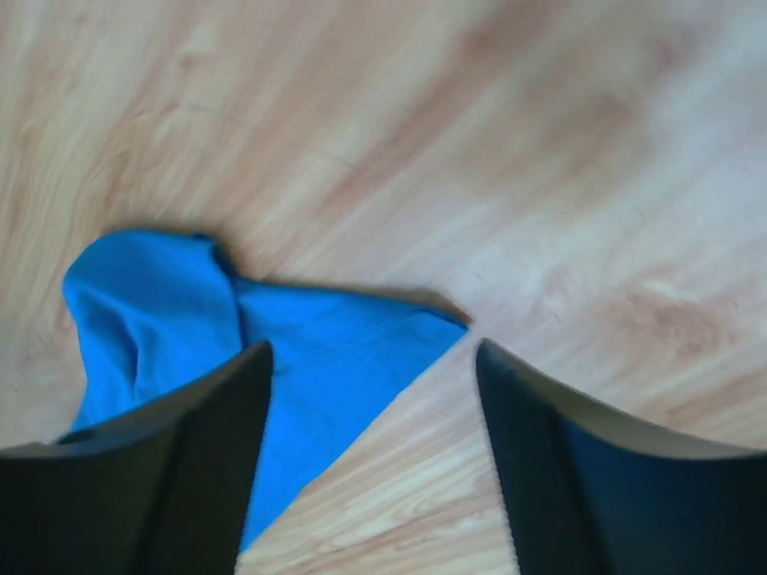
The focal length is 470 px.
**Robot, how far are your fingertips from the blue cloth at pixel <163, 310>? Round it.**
Distance from the claw tips to the blue cloth at pixel <163, 310> is estimated at 21 centimetres.

